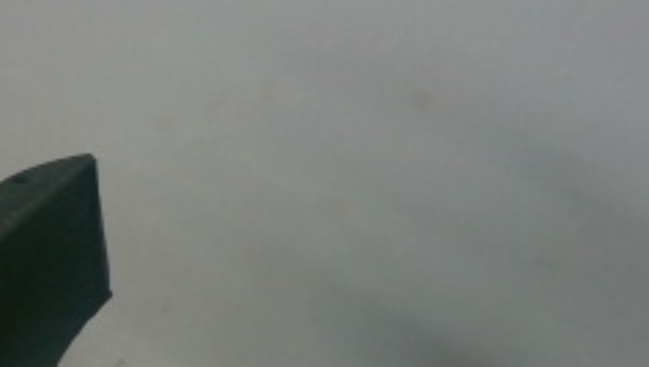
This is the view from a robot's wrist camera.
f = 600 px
Depth check: which is nearer the camera, the point at <56, 253> or the point at <113, 346>?
1. the point at <113, 346> 2. the point at <56, 253>
2.
Which sits further from the lens, the point at <160, 110> or the point at <453, 349>?
1. the point at <160, 110> 2. the point at <453, 349>
1.
Looking at this photo, what's the depth of the point at <414, 231>?
1. 47 millimetres 2. 303 millimetres 3. 163 millimetres 4. 87 millimetres
3.
Quick sanity check: the point at <368, 165> more than 400 millimetres out from the camera?
1. Yes 2. No
2.
How far back from the lens is the point at <42, 310>?
1. 162 millimetres 2. 345 millimetres 3. 76 millimetres 4. 735 millimetres
3.
